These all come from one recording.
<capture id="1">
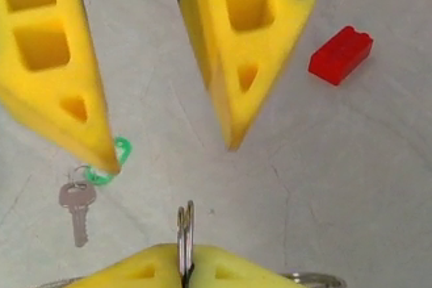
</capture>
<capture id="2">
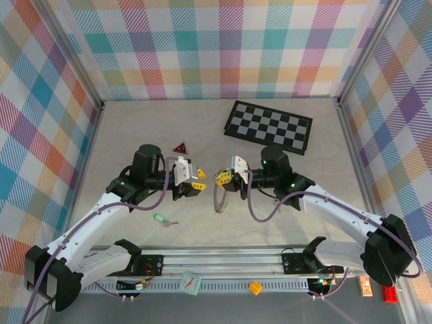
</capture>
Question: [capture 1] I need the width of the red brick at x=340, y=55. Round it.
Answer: 4 centimeters.

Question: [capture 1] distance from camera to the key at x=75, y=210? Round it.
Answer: 37 centimeters.

